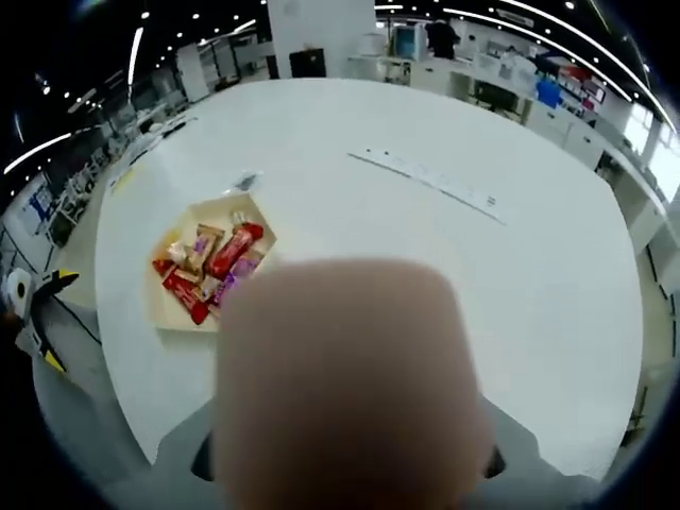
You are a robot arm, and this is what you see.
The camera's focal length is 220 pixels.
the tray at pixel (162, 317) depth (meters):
0.200
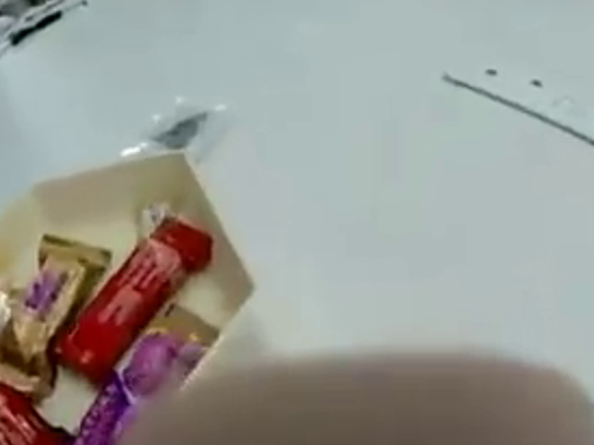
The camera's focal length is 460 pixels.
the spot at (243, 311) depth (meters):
0.152
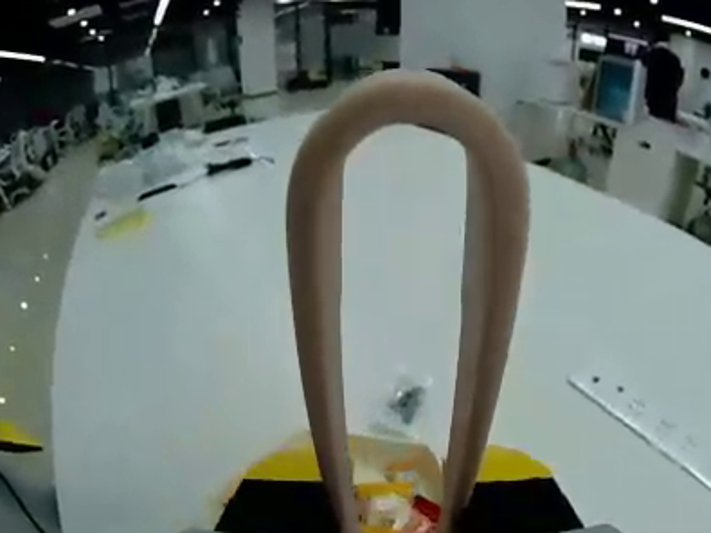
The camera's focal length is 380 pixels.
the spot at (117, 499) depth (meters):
0.273
